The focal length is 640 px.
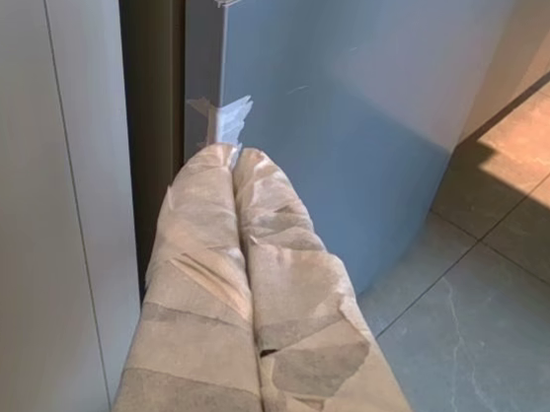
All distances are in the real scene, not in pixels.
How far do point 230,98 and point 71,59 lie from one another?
0.137 metres

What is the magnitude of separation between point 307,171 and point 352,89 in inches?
4.08

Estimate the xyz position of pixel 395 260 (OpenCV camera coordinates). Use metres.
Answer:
(0.217, 0.103, 1.296)

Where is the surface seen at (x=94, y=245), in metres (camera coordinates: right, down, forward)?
(-0.193, 0.041, 0.665)

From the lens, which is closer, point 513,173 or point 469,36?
point 469,36

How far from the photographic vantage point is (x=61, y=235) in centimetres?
61.5

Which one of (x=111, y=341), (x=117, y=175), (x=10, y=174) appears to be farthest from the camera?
(x=111, y=341)

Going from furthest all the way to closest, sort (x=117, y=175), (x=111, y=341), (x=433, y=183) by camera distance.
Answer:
(x=433, y=183)
(x=111, y=341)
(x=117, y=175)

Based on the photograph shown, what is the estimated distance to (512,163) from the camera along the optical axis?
1.599 meters

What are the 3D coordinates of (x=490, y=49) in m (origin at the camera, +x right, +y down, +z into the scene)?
(0.304, -0.230, 1.012)

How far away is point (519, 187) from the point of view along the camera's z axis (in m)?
1.548

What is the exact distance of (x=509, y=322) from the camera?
1.292 m

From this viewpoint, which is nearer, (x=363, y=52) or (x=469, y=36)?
(x=363, y=52)

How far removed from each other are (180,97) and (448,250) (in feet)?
3.023

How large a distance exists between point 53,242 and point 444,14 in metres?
0.526

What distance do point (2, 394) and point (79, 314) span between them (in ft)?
0.403

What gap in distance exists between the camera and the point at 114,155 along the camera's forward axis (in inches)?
23.86

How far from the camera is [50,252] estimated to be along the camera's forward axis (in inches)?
24.24

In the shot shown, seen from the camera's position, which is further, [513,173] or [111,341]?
[513,173]

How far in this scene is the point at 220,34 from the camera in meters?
0.501

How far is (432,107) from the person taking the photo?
3.177 ft

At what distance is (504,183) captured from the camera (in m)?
1.547

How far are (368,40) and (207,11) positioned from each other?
0.802 ft
